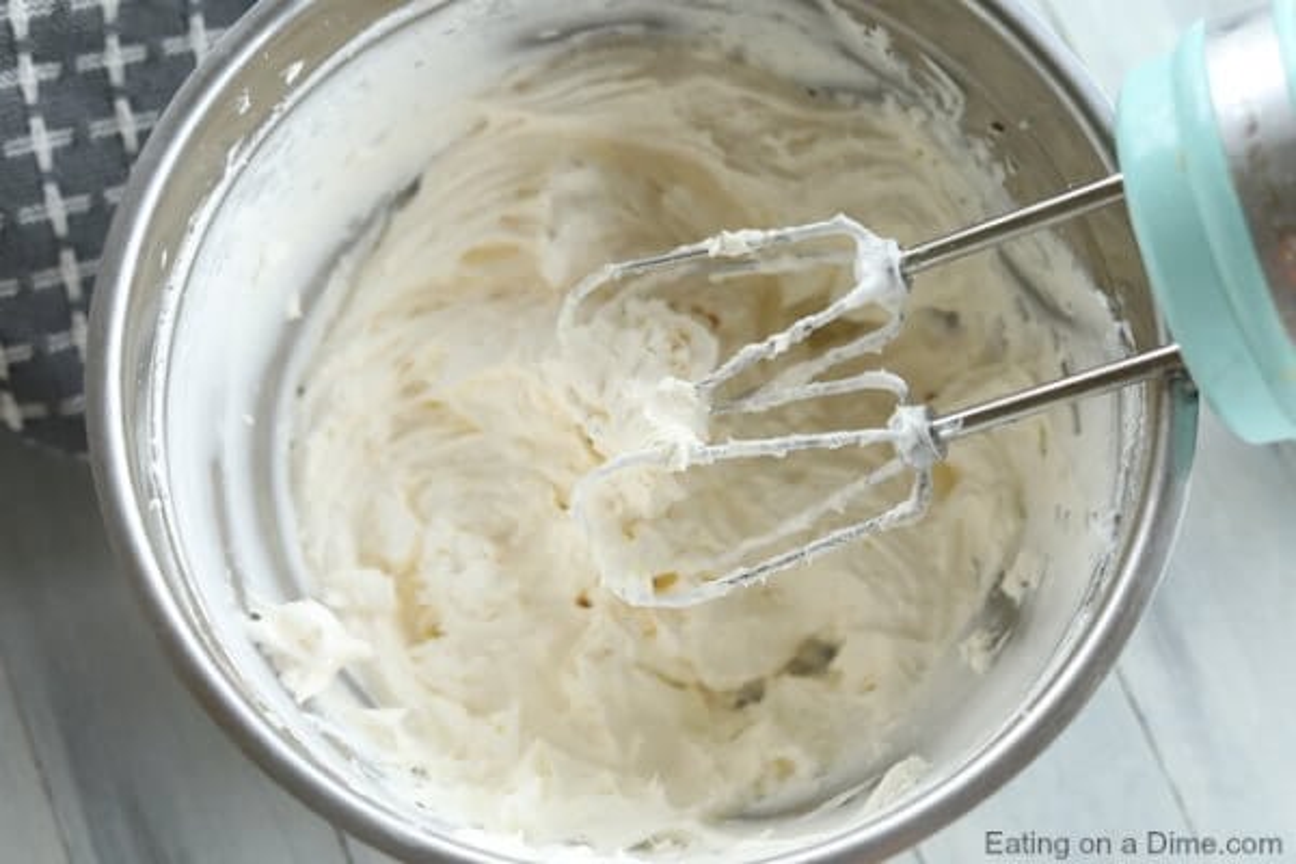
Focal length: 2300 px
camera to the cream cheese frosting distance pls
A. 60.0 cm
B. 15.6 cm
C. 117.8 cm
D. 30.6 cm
A. 60.0 cm
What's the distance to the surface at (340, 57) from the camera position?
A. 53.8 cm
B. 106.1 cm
A. 53.8 cm
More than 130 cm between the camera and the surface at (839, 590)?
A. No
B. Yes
A. No
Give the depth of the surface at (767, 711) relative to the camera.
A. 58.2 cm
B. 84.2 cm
A. 58.2 cm
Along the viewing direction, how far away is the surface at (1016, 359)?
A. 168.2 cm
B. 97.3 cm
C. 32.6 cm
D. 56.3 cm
D. 56.3 cm
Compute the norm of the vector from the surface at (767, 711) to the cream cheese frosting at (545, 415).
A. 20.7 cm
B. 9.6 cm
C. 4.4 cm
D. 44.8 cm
B. 9.6 cm
